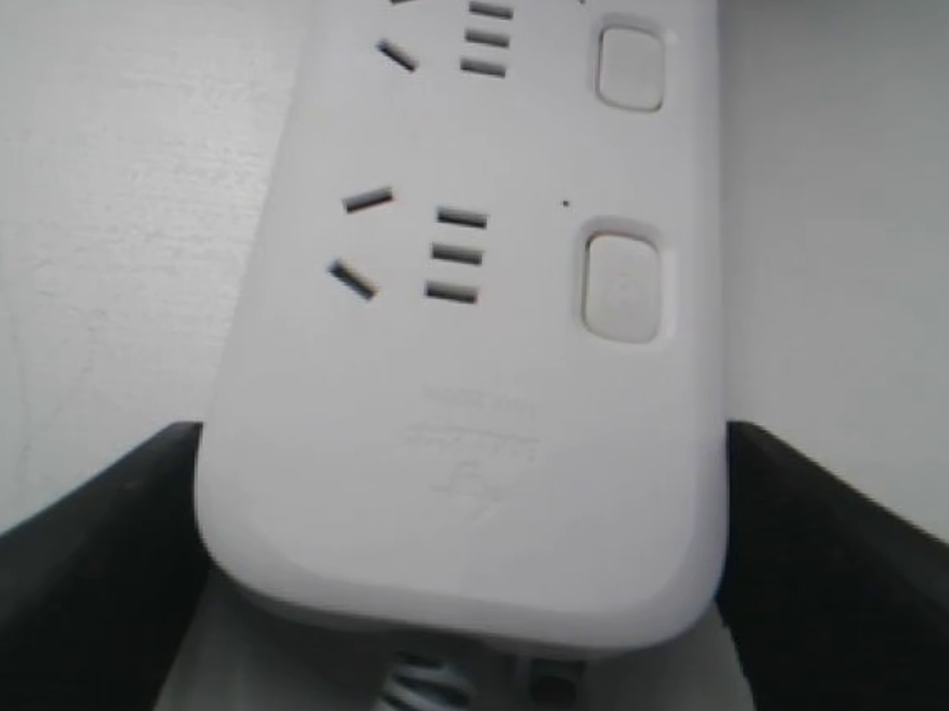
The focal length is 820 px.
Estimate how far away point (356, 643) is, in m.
0.12
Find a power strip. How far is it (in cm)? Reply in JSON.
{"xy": [466, 432], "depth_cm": 10.8}
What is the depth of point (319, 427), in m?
0.11
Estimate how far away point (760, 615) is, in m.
0.11
